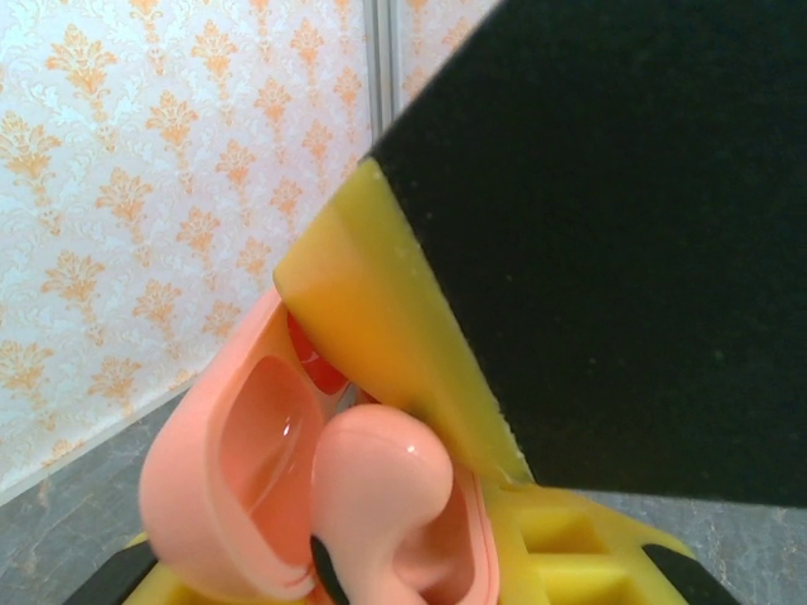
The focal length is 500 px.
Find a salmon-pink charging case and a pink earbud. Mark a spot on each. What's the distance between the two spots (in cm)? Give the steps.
Salmon-pink charging case: at (228, 511), depth ≈ 4.9 cm
Pink earbud: at (382, 466), depth ≈ 4.9 cm
Offset in the image plane ≈ 1.6 cm
Depth offset = 4.9 - 4.9 = 0.0 cm
Straight-line distance = √(offset in the image plane² + depth offset²) = √(1.6² + 0.0²) = 1.6 cm
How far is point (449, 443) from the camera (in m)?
0.052
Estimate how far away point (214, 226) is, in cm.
60.1
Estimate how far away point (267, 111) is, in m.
0.619
